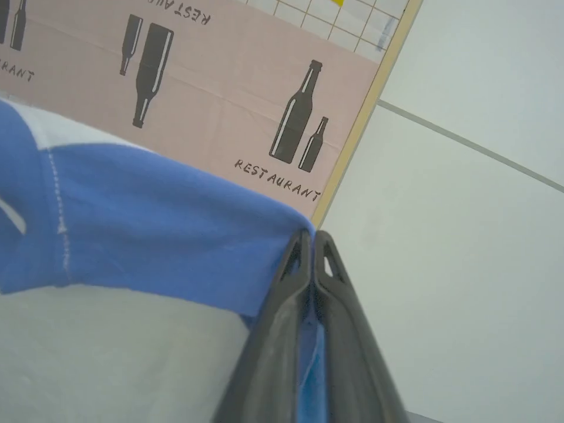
Question: Depth check: is the point at (262, 58) in front of the point at (479, 144) from the camera's point of view?
(A) No
(B) Yes
Answer: (B)

Question: What's the depth of the point at (295, 167) in this frame?
(A) 55 cm
(B) 80 cm
(C) 118 cm
Answer: (A)

Question: the point at (530, 113) vs the point at (204, 71), which is further away
(A) the point at (204, 71)
(B) the point at (530, 113)
Answer: (B)

